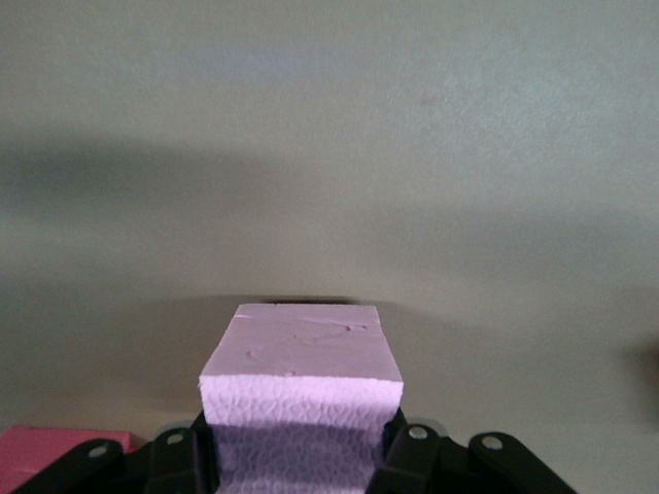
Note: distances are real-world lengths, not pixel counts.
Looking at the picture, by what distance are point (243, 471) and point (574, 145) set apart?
190mm

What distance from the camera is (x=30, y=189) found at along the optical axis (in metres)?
0.175

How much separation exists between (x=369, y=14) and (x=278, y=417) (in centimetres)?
15.7

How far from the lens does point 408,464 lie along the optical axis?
0.097m

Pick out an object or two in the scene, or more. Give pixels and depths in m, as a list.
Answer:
- pink block [300,362]: 0.124 m

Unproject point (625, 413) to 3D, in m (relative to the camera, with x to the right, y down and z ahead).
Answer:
(0.162, 0.091, 0.218)

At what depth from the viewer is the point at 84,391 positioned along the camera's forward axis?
200mm

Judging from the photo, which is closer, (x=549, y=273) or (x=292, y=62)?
(x=292, y=62)

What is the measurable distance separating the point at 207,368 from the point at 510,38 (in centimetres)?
17.5

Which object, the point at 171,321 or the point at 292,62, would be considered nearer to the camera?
the point at 292,62

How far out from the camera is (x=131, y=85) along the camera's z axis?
166mm

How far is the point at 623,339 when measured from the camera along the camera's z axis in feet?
0.677

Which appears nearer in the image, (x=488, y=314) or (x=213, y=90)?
(x=213, y=90)

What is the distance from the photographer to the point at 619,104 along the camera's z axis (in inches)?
6.95

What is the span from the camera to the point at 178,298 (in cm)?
19.0

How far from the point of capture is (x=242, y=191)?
7.04 inches

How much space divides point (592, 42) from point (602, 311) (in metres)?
0.128

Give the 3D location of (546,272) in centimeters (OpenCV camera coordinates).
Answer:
(10.6, 1.2, 19.5)
